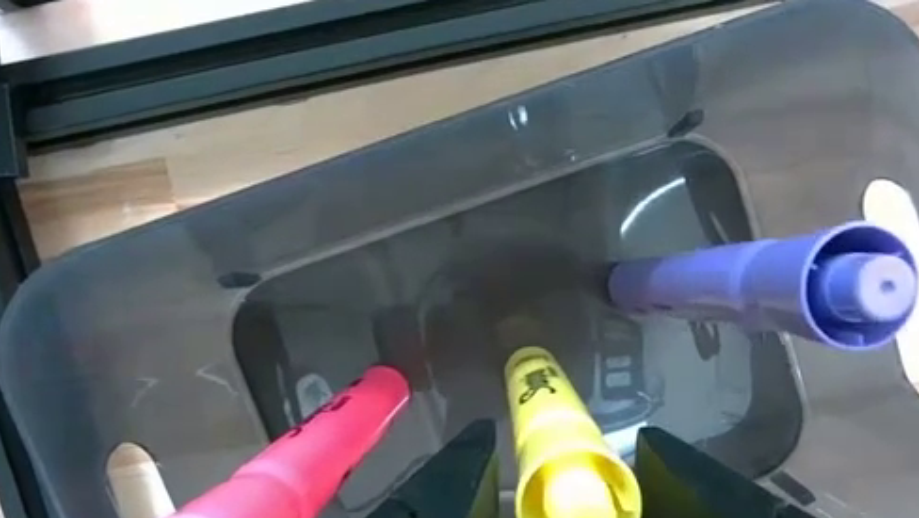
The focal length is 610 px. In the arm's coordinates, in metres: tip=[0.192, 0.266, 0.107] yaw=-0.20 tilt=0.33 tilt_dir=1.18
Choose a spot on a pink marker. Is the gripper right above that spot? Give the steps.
Pink marker: at (272, 494)
Where the gripper would land: (575, 451)
Error right in the image ≈ -0.052 m
Error up in the image ≈ -0.005 m
Image right, in the arm's axes = (cos(yaw), sin(yaw)) = (cos(-0.20), sin(-0.20)) = (0.980, -0.199)
Image up, in the arm's axes = (-sin(yaw), cos(yaw)) = (0.199, 0.980)
Move = error right × image right + error up × image up = -0.052 × (0.980, -0.199) + (-0.005) × (0.199, 0.980) = (-0.052, 0.005) m
New position = tip + move = (0.192, 0.266) + (-0.052, 0.005) = (0.140, 0.271) m
Length of the move = √((-0.052)² + 0.005²) = 0.052 m
Lined up (within 0.02 m)? 0.052 ≥ 0.02, so no
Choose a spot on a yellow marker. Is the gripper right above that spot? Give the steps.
Yellow marker: at (552, 424)
Where the gripper would land: (575, 451)
Error right in the image ≈ -0.005 m
Error up in the image ≈ 0.006 m
Image right, in the arm's axes = (cos(yaw), sin(yaw)) = (cos(-0.20), sin(-0.20)) = (0.980, -0.199)
Image up, in the arm's axes = (-sin(yaw), cos(yaw)) = (0.199, 0.980)
Move = error right × image right + error up × image up = -0.005 × (0.980, -0.199) + 0.006 × (0.199, 0.980) = (-0.004, 0.007) m
New position = tip + move = (0.192, 0.266) + (-0.004, 0.007) = (0.188, 0.273) m
Length of the move = √((-0.004)² + 0.007²) = 0.008 m
Lined up (within 0.02 m)? 0.008 < 0.02, so yes
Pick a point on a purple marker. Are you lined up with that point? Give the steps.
Purple marker: at (778, 289)
Where the gripper would land: (575, 451)
Error right in the image ≈ 0.028 m
Error up in the image ≈ 0.028 m
Image right, in the arm's axes = (cos(yaw), sin(yaw)) = (cos(-0.20), sin(-0.20)) = (0.980, -0.199)
Image up, in the arm's axes = (-sin(yaw), cos(yaw)) = (0.199, 0.980)
Move = error right × image right + error up × image up = 0.028 × (0.980, -0.199) + 0.028 × (0.199, 0.980) = (0.033, 0.022) m
New position = tip + move = (0.192, 0.266) + (0.033, 0.022) = (0.225, 0.288) m
Length of the move = √(0.033² + 0.022²) = 0.040 m
Lined up (within 0.02 m)? 0.040 ≥ 0.02, so no
